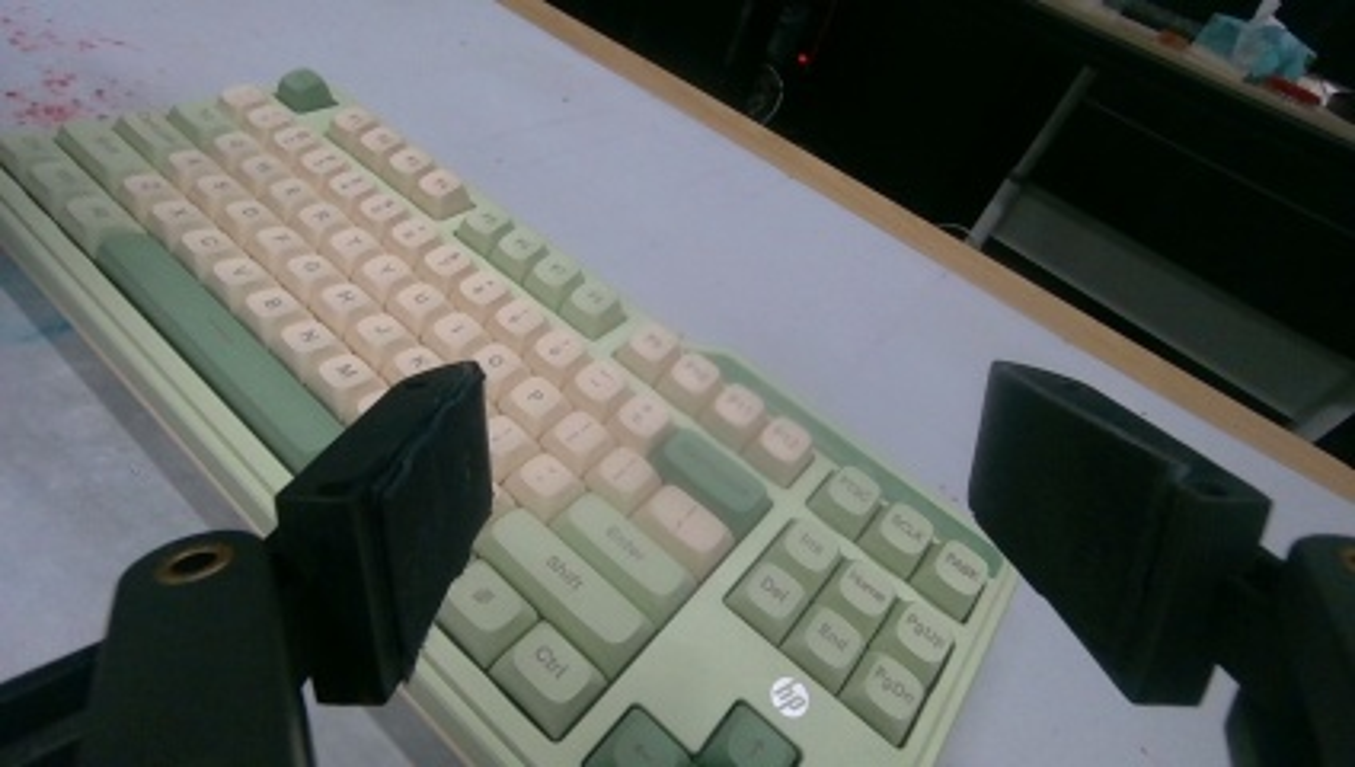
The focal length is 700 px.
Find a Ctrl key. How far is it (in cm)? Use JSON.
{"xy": [544, 672], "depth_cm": 16.0}
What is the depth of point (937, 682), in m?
0.19
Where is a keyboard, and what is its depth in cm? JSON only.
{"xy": [727, 602], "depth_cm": 19.1}
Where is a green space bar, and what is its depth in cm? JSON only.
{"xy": [231, 359], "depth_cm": 20.0}
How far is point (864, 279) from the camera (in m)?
0.39
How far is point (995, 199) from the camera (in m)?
1.53
